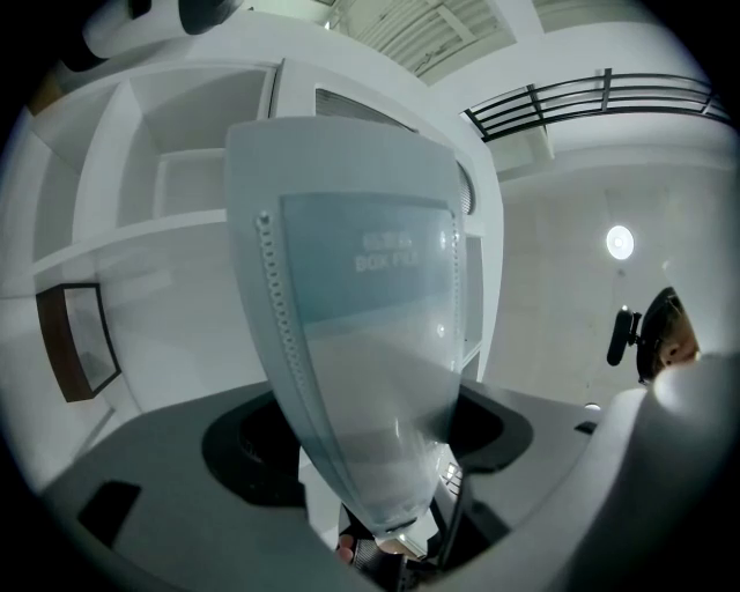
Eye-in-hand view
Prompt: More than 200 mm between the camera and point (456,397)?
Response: No

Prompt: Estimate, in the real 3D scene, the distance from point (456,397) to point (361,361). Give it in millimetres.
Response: About 62 mm

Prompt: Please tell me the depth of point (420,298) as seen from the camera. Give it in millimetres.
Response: About 68 mm

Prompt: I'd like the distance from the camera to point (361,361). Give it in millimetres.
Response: About 62 mm

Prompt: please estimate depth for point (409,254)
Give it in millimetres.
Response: About 64 mm

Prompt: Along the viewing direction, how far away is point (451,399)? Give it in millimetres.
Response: About 80 mm

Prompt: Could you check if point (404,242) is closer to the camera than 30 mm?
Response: No

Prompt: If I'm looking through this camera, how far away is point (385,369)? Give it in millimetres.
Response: About 65 mm

